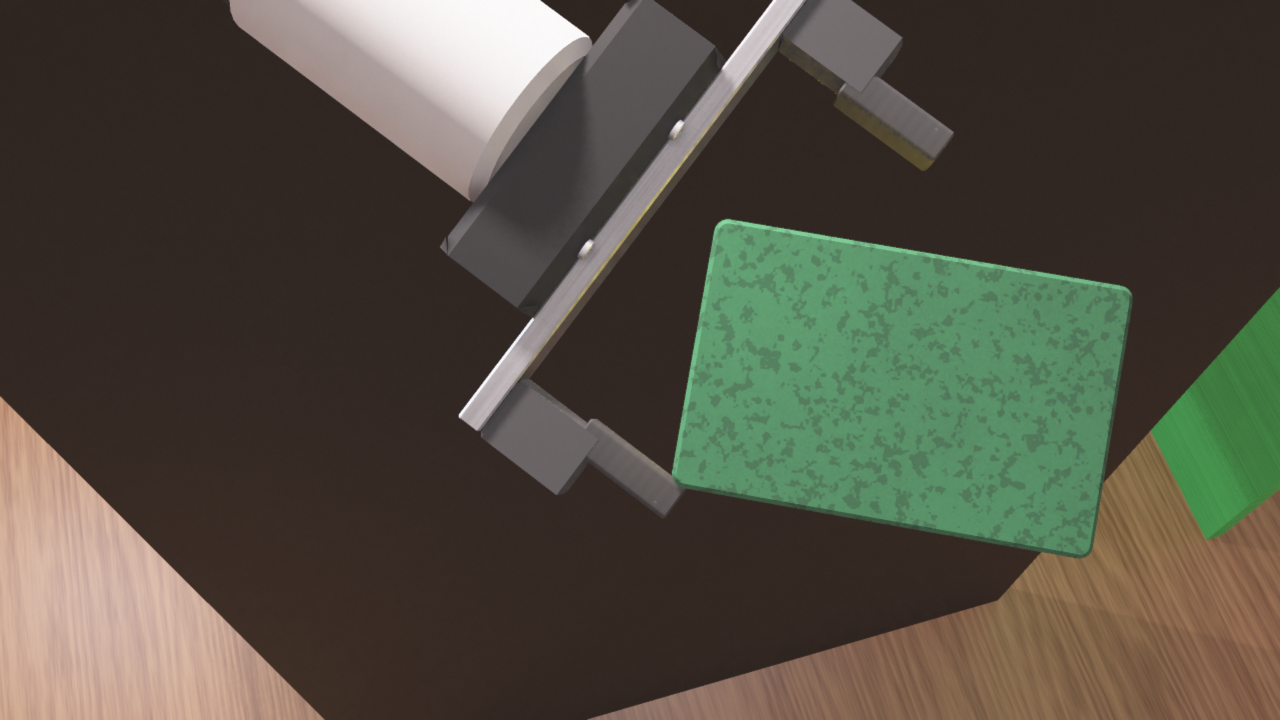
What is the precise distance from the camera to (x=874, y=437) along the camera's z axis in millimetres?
282

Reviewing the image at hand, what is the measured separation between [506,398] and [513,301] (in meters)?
0.023

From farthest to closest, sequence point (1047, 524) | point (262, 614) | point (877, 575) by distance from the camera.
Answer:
point (877, 575)
point (262, 614)
point (1047, 524)

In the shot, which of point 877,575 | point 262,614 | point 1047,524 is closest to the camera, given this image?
point 1047,524

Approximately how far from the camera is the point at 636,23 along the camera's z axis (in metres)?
0.293

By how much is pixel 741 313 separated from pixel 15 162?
0.246 meters

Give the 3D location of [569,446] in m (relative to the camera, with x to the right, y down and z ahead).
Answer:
(-0.016, 0.020, 0.295)

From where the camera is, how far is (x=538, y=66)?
284mm

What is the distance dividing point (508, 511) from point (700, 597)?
0.332 m

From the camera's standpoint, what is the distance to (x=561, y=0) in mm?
402

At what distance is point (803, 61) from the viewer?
301mm

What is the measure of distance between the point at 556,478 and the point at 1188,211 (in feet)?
1.614

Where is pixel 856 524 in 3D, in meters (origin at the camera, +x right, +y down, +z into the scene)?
(0.167, 0.127, 1.000)

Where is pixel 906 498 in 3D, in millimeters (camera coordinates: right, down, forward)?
(58, 30, 281)

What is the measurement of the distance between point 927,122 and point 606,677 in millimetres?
982

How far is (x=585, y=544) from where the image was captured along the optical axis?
86.0 centimetres

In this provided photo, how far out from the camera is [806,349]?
0.930 feet

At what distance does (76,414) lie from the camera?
53.5 centimetres

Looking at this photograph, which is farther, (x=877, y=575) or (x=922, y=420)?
(x=877, y=575)

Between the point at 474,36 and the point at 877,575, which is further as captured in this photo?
the point at 877,575

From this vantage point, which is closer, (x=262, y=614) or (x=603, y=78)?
(x=603, y=78)

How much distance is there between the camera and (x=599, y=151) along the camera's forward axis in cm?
29.2

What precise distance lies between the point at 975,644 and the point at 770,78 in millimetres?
1054
